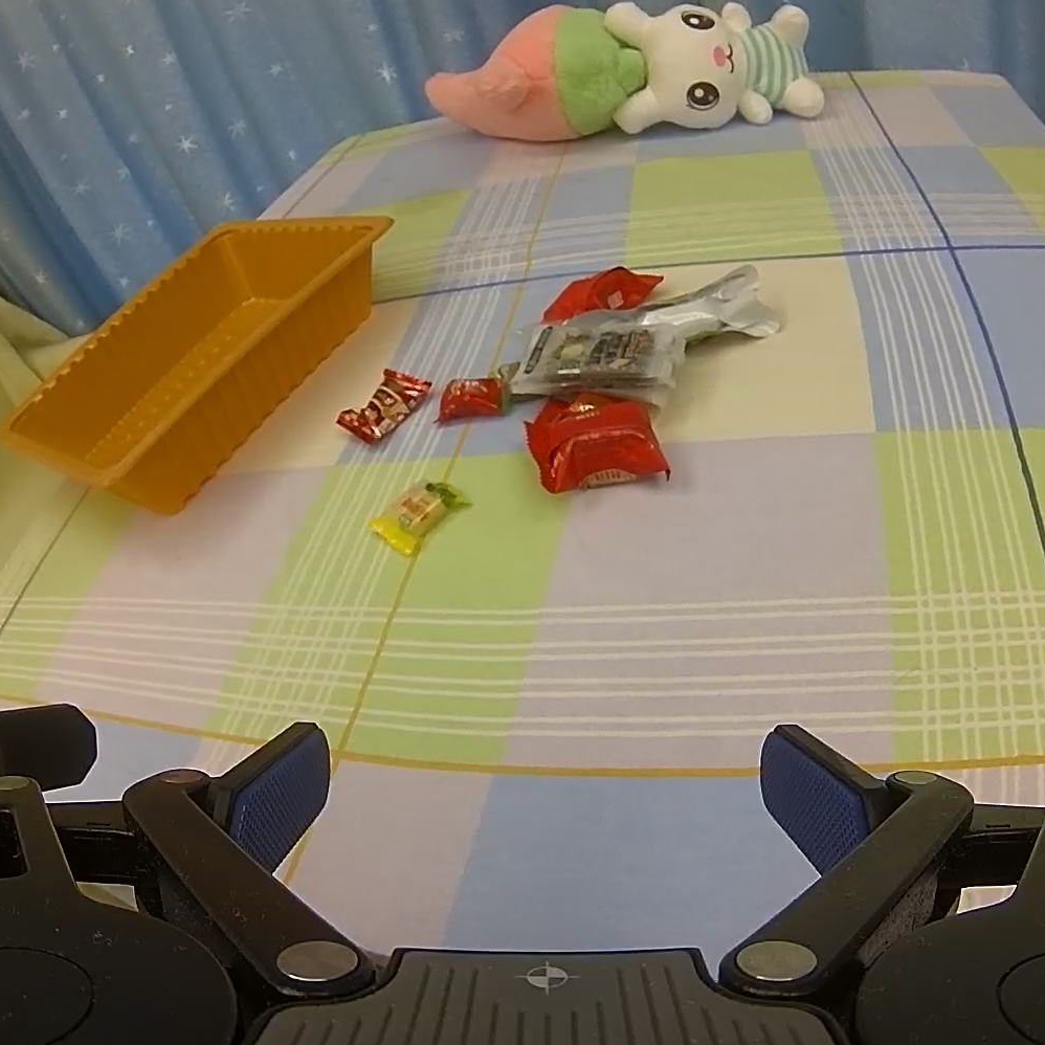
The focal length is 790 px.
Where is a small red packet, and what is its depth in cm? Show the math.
Position in the image: (591, 440)
Edge pixels: (530, 450), (653, 430)
Apparent span = √((653 − 530)² + (450 − 430)²) = 125 px
Physical span ≈ 5.9 cm
Depth = focal length × physical span / apparent span = 790 × 5.9 / 125 = 37.3 cm
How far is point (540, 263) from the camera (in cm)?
53.6
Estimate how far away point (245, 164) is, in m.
1.003
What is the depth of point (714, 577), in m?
0.327
